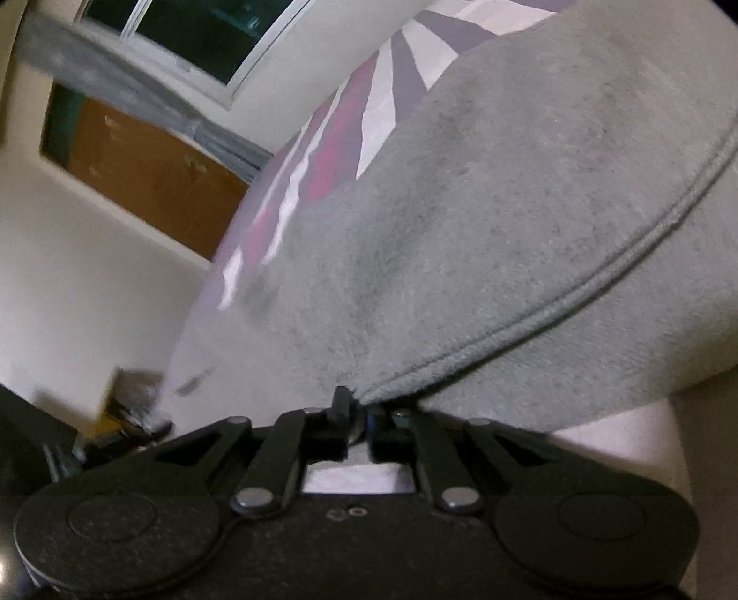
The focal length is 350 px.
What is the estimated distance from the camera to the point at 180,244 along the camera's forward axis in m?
2.543

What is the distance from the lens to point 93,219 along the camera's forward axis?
6.611ft

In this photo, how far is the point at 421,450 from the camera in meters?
0.076

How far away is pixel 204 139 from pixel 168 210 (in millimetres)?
768

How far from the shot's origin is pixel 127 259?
7.007 ft

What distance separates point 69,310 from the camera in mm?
1652

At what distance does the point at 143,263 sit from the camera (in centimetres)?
223.6

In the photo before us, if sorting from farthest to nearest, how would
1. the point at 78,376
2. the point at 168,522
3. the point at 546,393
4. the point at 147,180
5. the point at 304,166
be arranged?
the point at 147,180 > the point at 78,376 > the point at 304,166 > the point at 546,393 > the point at 168,522

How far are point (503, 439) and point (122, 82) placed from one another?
92.87 inches

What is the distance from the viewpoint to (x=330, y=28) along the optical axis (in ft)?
4.650

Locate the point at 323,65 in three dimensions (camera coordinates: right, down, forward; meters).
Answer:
(-0.239, -1.284, 1.576)

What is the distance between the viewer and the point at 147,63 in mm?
1431

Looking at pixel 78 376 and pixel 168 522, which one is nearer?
pixel 168 522

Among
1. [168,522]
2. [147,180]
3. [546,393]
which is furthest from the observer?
[147,180]

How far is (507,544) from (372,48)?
1.999 metres

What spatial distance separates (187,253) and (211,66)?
152.0cm

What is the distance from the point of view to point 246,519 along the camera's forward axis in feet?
0.158

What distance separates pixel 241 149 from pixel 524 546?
2.173m

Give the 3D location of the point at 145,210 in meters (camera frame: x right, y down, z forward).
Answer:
(-1.713, -0.711, 2.222)

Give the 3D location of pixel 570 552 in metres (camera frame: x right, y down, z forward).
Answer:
(0.031, 0.038, 0.036)

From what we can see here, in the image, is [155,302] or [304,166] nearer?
[304,166]

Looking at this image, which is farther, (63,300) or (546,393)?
(63,300)
